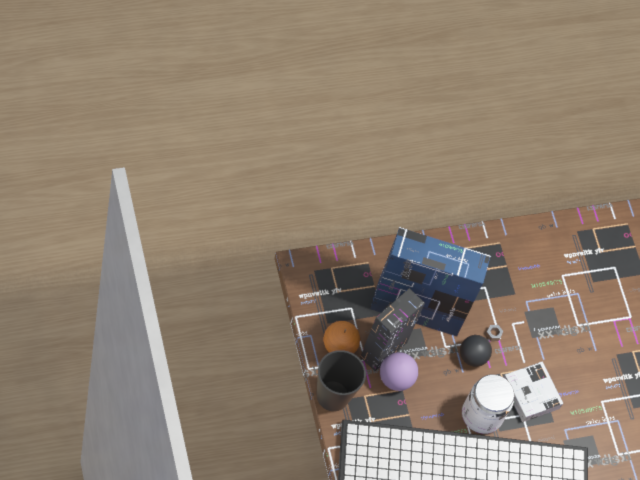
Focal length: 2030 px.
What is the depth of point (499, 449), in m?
3.50
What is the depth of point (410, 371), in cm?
349.6
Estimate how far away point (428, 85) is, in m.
4.96
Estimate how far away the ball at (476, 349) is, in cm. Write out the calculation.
Actual size ≈ 5.4 cm
Opposite edges: (476, 335), (476, 366)
Apparent size = 366 - 335 = 31 px
Distance = focal length · actual size / apparent size = 2030 · 5.4 / 31 = 353.6 cm
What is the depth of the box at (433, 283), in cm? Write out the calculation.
Actual size ≈ 16.2 cm
Opposite edges: (384, 268), (475, 296)
Apparent size = √((475 - 384)² + (296 - 268)²) = 95 px
Distance = focal length · actual size / apparent size = 2030 · 16.2 / 95 = 346.2 cm
